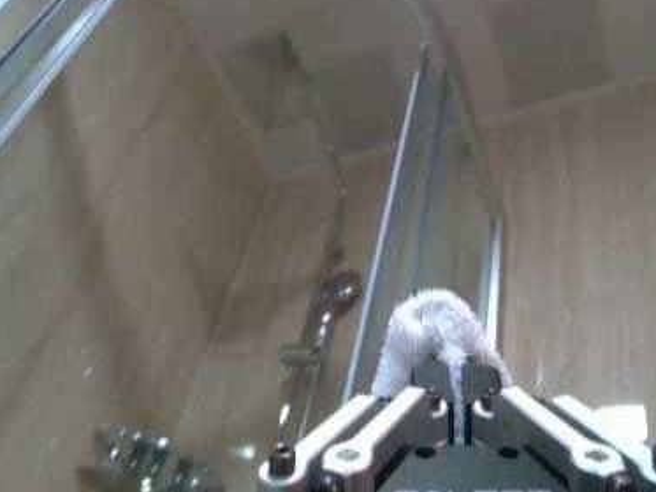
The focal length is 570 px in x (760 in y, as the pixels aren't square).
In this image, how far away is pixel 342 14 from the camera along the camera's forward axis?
145.6 centimetres

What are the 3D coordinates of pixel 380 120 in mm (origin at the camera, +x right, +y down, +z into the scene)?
(153, -269, 1613)

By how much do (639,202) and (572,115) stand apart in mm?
304

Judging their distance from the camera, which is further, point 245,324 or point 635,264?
point 245,324

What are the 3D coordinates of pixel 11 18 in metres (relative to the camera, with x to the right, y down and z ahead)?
(-0.610, -0.337, 1.205)

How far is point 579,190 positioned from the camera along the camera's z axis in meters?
1.295

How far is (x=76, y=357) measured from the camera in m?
1.291

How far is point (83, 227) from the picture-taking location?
1.314m

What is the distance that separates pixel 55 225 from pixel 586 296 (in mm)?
1104

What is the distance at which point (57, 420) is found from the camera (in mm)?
1266

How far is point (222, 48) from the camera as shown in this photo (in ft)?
5.284

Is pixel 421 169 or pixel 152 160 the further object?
pixel 152 160

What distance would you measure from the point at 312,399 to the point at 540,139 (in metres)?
0.765

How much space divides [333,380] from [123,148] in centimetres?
63.0

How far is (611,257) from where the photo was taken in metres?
1.157

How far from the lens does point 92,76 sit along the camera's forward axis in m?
1.349

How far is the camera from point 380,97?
157.0cm

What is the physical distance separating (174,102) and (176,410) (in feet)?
1.913

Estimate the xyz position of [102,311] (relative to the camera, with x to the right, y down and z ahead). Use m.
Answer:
(-0.480, 0.104, 1.345)

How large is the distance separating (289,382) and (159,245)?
40.6 centimetres

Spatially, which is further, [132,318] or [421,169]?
[132,318]
